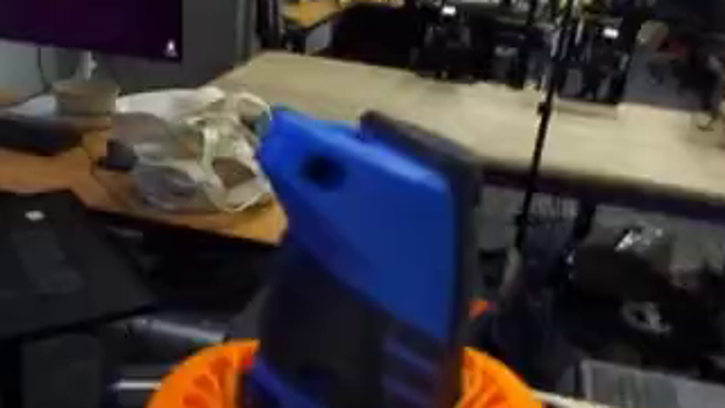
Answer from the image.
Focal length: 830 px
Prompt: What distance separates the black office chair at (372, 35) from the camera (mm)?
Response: 3797 mm

